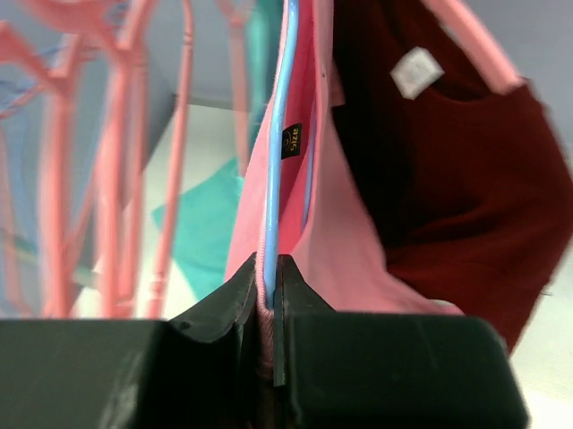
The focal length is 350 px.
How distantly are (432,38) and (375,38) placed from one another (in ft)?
0.223

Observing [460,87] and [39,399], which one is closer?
[39,399]

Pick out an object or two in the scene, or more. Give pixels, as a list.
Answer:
- thin light-blue hanger [276,152]

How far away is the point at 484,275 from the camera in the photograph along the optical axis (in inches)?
11.42

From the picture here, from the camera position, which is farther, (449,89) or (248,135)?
(248,135)

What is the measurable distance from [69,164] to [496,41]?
655 millimetres

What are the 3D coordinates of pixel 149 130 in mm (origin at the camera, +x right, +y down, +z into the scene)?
(-275, -184, 720)

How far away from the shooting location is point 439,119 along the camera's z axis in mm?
286

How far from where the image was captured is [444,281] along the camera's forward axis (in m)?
0.336

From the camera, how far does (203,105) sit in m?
0.740

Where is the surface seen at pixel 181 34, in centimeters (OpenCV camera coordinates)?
(-18.8, -34.3, 64.0)

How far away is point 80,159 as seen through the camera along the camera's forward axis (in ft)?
1.893

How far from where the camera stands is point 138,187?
26.54 inches

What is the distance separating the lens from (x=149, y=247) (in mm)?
614

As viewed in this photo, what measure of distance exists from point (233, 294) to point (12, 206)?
0.536m

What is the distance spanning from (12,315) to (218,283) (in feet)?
1.013

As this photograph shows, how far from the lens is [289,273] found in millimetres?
114

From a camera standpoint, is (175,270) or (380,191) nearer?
(380,191)
